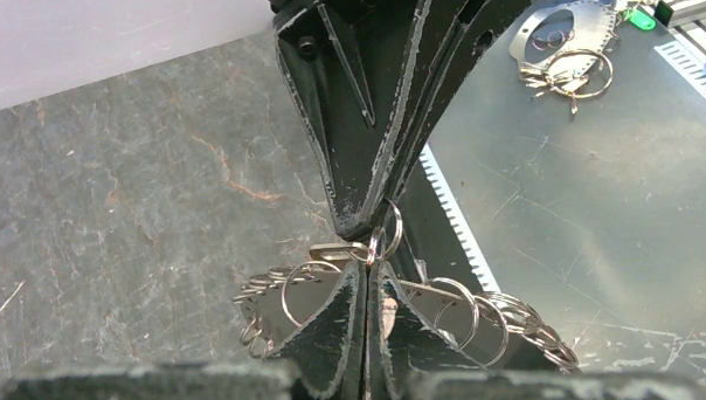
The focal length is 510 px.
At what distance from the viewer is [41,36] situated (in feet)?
2.562

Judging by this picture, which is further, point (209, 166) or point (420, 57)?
point (209, 166)

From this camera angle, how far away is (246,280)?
548 millimetres

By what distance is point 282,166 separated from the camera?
0.638 meters

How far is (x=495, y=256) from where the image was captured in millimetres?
513

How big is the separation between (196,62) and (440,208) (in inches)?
18.58

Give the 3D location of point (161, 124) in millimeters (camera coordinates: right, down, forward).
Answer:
(-268, -106, 724)

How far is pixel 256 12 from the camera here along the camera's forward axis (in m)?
0.837

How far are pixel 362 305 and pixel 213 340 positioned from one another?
440 millimetres

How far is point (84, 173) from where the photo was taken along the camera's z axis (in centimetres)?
68.9

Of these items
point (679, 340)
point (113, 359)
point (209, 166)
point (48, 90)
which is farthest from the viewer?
point (48, 90)

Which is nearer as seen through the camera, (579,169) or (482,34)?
(482,34)

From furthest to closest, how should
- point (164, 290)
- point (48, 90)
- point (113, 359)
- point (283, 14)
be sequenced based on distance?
point (48, 90) → point (164, 290) → point (113, 359) → point (283, 14)

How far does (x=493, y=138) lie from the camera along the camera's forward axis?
23.96 inches

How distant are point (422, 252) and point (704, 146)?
345 millimetres

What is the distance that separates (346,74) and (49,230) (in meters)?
0.600

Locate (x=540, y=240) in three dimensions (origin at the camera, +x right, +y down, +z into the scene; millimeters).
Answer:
(195, 42, 516)

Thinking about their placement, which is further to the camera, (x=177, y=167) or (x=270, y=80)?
(x=270, y=80)

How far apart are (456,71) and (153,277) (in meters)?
0.492

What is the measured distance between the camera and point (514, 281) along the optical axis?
0.493 meters

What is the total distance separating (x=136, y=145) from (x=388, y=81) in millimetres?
620

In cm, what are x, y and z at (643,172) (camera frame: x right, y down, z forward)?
(32.2, -3.1, 54.4)

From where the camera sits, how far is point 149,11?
31.19 inches
